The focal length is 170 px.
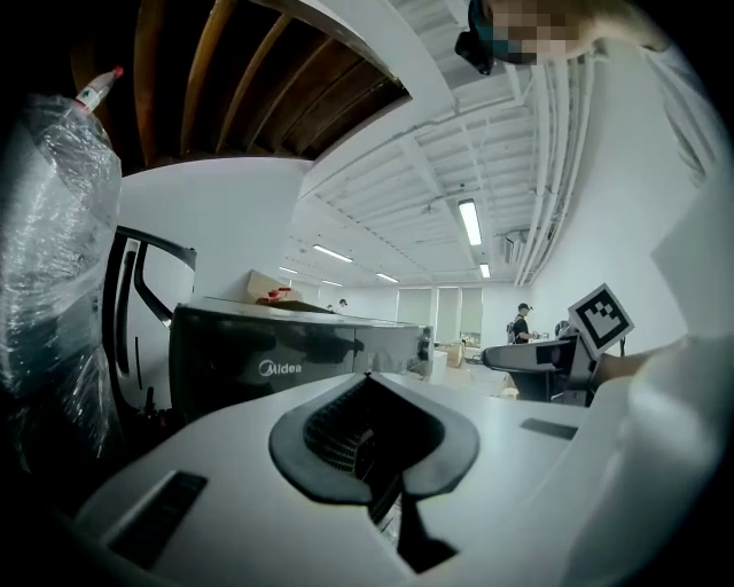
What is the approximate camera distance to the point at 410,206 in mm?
2420

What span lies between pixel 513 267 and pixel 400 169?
13.314 feet

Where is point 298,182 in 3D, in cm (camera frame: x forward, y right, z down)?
(163.0, -70.2, -116.4)

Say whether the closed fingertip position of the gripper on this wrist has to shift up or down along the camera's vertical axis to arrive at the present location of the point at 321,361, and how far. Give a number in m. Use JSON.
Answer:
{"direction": "down", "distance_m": 0.031}

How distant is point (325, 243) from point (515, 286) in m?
5.403

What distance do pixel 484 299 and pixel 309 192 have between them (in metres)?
5.157

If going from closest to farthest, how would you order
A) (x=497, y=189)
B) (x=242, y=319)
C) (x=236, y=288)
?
1. (x=242, y=319)
2. (x=236, y=288)
3. (x=497, y=189)

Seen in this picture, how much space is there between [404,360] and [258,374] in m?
0.267

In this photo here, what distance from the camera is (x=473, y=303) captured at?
4627 mm

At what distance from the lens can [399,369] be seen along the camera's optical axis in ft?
1.025

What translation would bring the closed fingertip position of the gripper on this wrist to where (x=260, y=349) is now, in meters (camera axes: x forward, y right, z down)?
(0.038, -0.107, 0.003)

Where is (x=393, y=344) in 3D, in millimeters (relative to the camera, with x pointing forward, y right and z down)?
(303, 54, 98)

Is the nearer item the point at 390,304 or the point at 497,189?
the point at 497,189

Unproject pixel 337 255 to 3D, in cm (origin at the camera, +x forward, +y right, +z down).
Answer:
(420.3, -64.9, -88.0)

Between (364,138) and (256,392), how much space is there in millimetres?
1803

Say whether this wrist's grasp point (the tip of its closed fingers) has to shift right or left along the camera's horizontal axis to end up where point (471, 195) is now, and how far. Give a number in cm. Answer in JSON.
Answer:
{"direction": "right", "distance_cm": 137.3}

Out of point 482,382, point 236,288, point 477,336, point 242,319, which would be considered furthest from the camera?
point 477,336

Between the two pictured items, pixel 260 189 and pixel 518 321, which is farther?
pixel 518 321

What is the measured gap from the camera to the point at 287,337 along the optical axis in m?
0.168

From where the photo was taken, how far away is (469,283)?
480.1cm

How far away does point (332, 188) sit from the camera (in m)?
2.282

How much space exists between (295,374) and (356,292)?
5.915 metres

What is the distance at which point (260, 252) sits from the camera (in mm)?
1414

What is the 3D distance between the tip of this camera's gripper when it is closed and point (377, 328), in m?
0.163

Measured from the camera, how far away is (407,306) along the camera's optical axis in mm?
5382

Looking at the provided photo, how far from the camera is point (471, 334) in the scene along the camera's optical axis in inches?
178.51

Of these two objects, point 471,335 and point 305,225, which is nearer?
point 305,225
